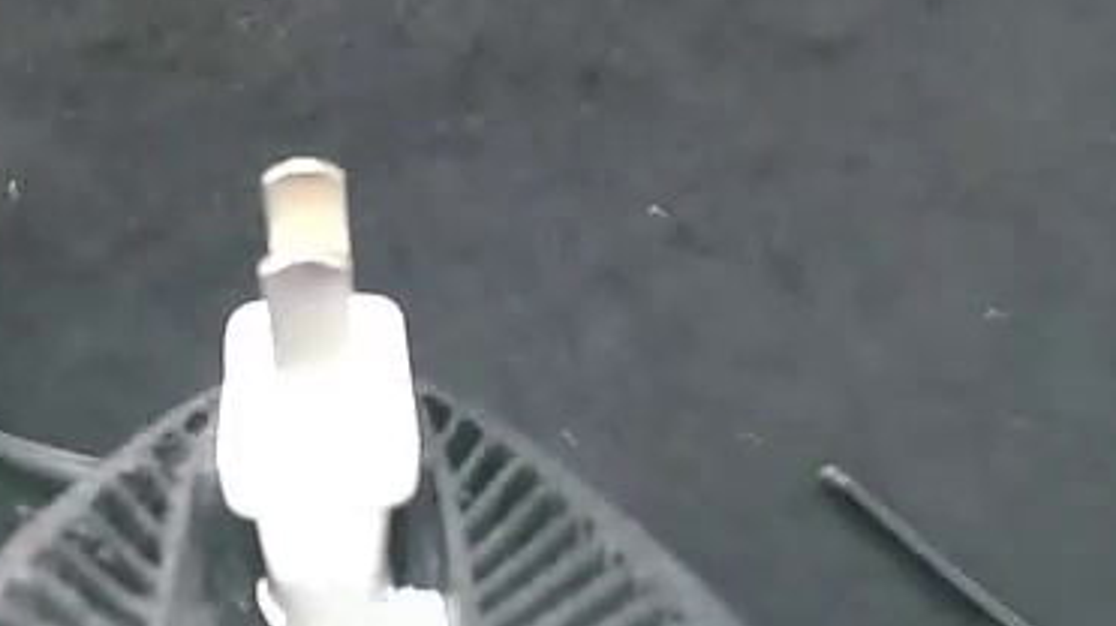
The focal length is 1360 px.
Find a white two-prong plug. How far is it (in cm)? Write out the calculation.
Position in the image: (305, 398)
Edge pixels: (216, 463), (419, 435)
Size in pixels = sqrt((419 - 216)^2 + (463 - 435)^2) = 205 px
Physical size: about 1.7 cm
Distance = focal length * physical size / size in pixels = 1360 * 1.7 / 205 = 11.3 cm
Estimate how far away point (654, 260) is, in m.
0.224
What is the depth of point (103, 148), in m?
0.219
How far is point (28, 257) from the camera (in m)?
0.214
